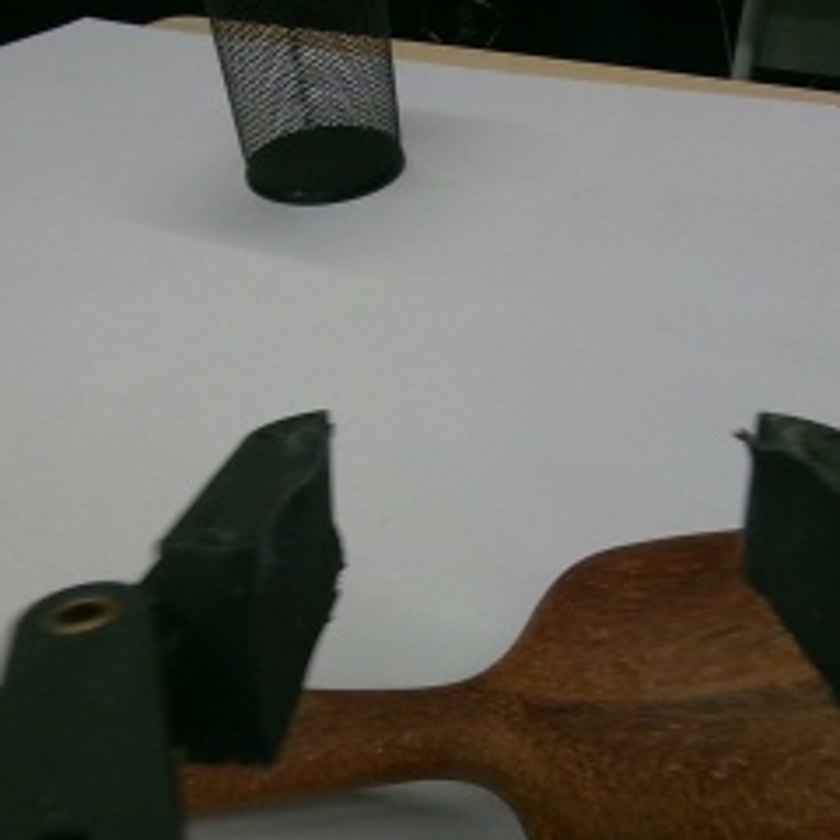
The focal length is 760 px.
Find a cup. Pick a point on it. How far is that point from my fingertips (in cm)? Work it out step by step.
Where the fingertips would meet: at (534, 463), depth ≈ 11.2 cm
Cup: at (302, 47), depth ≈ 32.2 cm
Ahead = object depth − fingertip depth = 32.2 − 11.2 = 21.0 cm
Right of the fingertips ≈ -8.2 cm
Down from the fingertips ≈ -16.5 cm
Straight-line distance = √(ahead² + right² + down²) = √(21.0² + (-8.2)² + (-16.5)²) = 27.9 cm
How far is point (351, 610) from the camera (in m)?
0.200
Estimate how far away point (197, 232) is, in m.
0.356
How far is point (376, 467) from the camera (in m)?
0.238
